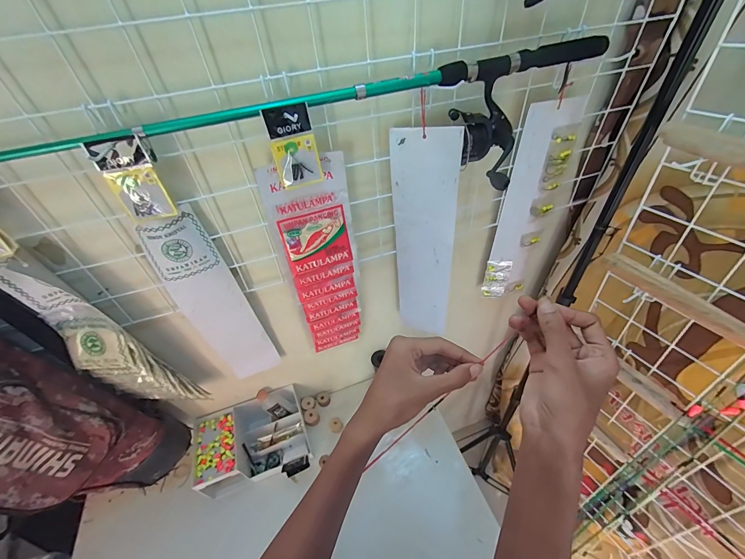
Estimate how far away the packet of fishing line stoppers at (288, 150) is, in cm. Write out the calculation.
Opposite edges: (282, 106), (302, 185)
True size ≈ 10.0 cm
Size in the image = √((302 - 282)² + (185 - 106)²) = 81 px
Focal length ≈ 330 px
Distance = focal length · true size / size in the image = 330 · 10.0 / 81 = 40.7 cm
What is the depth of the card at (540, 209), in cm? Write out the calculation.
Opposite edges: (564, 98), (511, 291)
True size ≈ 37.8 cm
Size in the image = √((564 - 511)² + (291 - 98)²) = 200 px
Distance = focal length · true size / size in the image = 330 · 37.8 / 200 = 62.4 cm
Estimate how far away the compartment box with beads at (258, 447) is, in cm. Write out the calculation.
Opposite edges: (192, 467), (307, 435)
True size ≈ 27.9 cm
Size in the image = √((307 - 192)² + (467 - 435)²) = 119 px
Distance = focal length · true size / size in the image = 330 · 27.9 / 119 = 77.4 cm
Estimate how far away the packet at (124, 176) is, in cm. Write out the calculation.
Opposite edges: (82, 144), (177, 215)
True size ≈ 13.3 cm
Size in the image = √((177 - 82)² + (215 - 144)²) = 119 px
Distance = focal length · true size / size in the image = 330 · 13.3 / 119 = 36.9 cm
